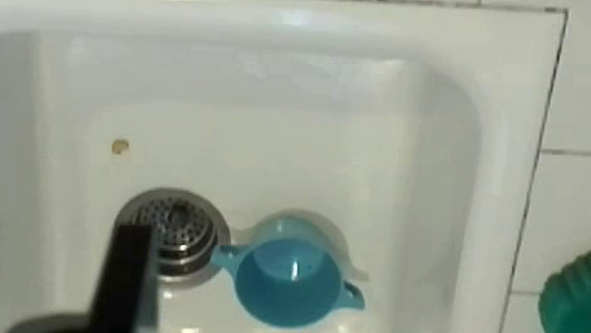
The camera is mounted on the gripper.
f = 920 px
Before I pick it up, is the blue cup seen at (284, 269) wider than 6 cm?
yes
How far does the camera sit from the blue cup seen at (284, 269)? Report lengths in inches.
33.3 in from the camera.
